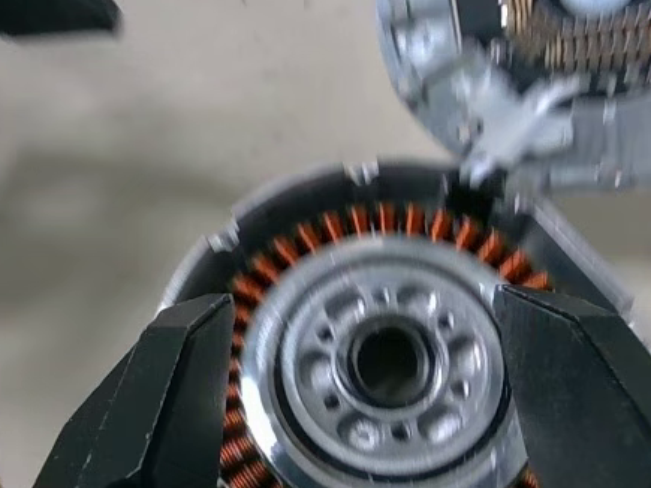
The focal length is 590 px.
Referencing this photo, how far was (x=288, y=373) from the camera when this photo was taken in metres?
0.116

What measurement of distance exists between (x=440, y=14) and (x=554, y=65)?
25 millimetres

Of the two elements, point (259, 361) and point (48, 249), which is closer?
point (259, 361)

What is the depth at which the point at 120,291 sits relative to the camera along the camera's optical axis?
0.511ft

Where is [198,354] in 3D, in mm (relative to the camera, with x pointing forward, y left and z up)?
(79, 17, -15)

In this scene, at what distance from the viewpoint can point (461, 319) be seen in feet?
0.388

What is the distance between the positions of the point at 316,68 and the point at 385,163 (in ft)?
0.243

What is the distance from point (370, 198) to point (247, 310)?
38mm

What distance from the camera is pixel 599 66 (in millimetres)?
116

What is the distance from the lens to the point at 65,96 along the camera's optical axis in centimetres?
19.6

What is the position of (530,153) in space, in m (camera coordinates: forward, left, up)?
(0.117, -0.040, 0.017)

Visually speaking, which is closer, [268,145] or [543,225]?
[543,225]

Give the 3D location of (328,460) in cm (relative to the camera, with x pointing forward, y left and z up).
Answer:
(10.8, -0.1, -4.0)

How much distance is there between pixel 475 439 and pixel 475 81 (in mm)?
69

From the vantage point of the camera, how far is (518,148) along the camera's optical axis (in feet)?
0.386

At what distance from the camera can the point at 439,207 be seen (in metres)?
0.133

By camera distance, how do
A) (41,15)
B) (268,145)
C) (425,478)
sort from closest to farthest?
(425,478) → (41,15) → (268,145)

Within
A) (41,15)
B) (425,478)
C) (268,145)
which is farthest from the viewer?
(268,145)

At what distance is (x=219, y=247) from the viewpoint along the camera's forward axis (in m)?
0.126

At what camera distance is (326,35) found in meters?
0.199

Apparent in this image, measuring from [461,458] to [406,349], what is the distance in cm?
2.3

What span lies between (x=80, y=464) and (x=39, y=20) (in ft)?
0.363

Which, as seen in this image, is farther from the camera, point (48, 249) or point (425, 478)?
point (48, 249)
